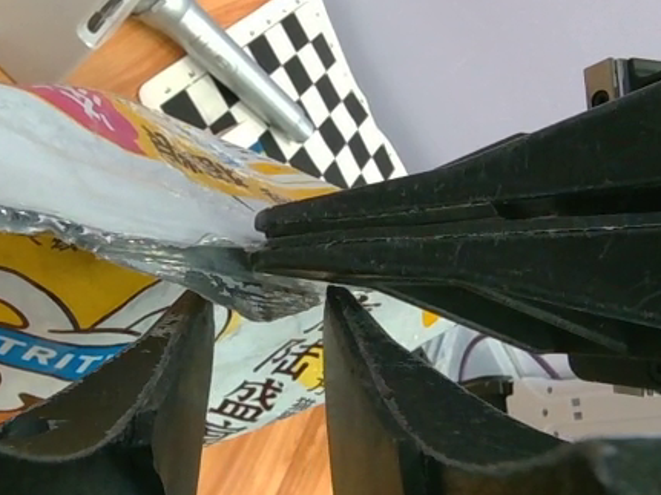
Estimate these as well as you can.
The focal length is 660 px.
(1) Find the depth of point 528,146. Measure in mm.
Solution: That's 112 mm.
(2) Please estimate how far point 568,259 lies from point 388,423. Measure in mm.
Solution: Approximately 48 mm.
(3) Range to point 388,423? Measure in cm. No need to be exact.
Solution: Maybe 8 cm.
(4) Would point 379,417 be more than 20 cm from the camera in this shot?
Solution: no
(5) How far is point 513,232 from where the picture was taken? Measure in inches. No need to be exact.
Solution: 4 in, roughly.
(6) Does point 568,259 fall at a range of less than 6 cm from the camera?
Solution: no
